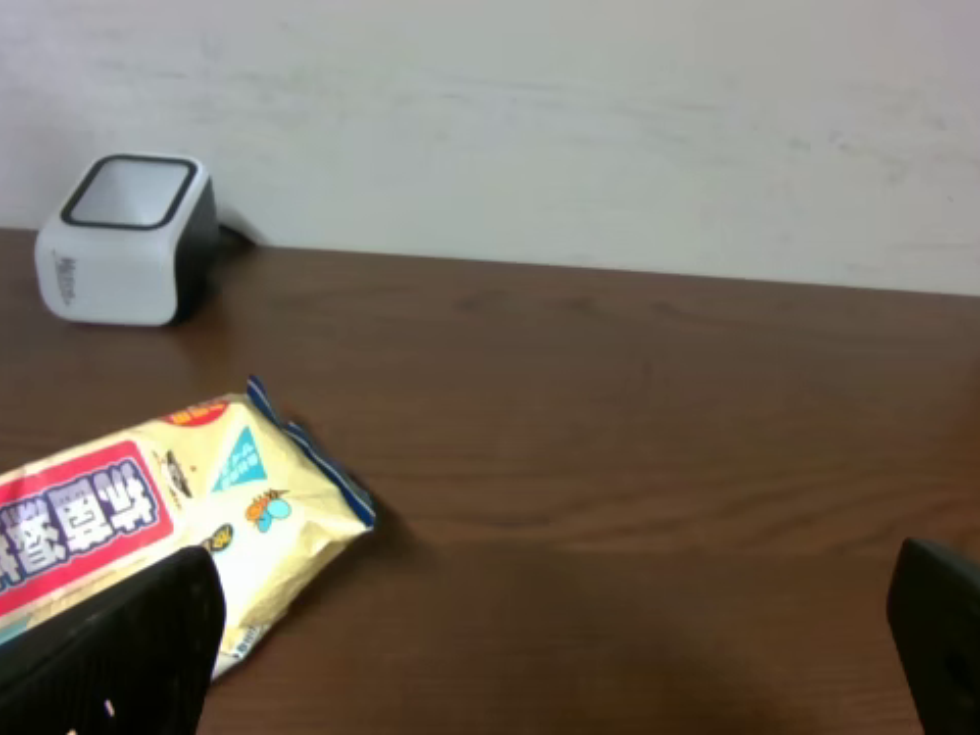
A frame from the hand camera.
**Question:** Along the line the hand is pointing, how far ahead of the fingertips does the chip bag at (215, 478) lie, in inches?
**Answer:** Roughly 6.0 in ahead of the tips.

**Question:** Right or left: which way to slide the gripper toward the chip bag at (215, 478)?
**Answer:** I'd say left.

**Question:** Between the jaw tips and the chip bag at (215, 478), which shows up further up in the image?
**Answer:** In the image, the chip bag at (215, 478) appears further up.

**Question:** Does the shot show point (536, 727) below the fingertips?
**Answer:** Yes.

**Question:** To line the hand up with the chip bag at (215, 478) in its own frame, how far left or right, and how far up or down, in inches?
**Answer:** It's 5.3 in left and 3.3 in down.

